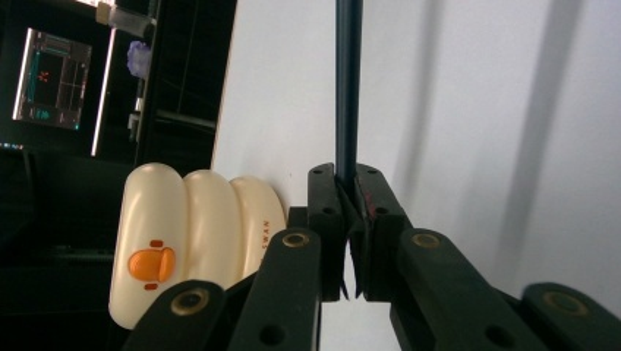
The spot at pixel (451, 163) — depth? Estimated at 11.7 centimetres.
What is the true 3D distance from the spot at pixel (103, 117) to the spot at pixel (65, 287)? Looks like 70.3 centimetres.
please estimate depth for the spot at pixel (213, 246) Approximately 18.2 centimetres.
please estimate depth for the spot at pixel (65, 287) Roughly 120.7 centimetres from the viewpoint.
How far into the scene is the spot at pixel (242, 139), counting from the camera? Looks like 32.5 centimetres.
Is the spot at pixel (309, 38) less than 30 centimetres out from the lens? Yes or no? yes
